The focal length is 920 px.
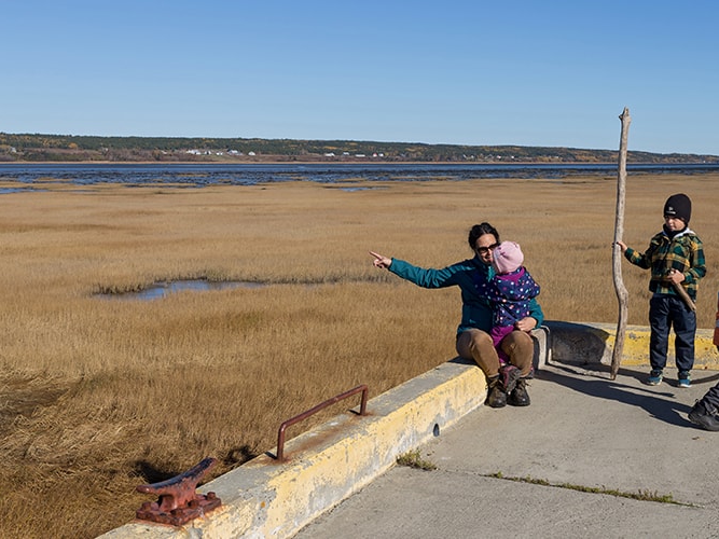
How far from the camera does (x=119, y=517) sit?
5231 millimetres

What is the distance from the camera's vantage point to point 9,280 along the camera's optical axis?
1635 centimetres

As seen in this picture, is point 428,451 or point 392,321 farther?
point 392,321

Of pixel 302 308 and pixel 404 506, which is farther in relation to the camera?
pixel 302 308

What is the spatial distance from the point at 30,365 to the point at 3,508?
4.41 m

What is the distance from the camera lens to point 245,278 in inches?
673

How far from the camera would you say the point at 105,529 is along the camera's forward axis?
16.4 feet

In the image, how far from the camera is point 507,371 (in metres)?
6.36

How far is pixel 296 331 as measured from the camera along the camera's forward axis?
11.3 meters

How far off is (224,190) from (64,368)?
51.8 metres

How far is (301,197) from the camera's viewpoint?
49.4m

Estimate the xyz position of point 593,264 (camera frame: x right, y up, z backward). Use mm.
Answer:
(4587, 95, -17941)

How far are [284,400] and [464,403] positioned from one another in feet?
6.33

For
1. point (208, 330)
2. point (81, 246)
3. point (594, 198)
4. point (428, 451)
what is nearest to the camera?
point (428, 451)

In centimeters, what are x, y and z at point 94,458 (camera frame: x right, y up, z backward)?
(-182, -130, -640)

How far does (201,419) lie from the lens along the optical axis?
23.5 feet

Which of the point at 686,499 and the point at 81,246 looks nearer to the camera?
the point at 686,499

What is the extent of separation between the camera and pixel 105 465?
6233 mm

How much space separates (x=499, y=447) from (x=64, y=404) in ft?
13.2

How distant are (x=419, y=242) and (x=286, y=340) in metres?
13.2

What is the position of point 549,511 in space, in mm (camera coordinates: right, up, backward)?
(946, -1207, -4571)

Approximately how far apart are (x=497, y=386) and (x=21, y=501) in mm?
3174

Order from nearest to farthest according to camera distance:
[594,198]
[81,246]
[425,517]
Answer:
[425,517]
[81,246]
[594,198]
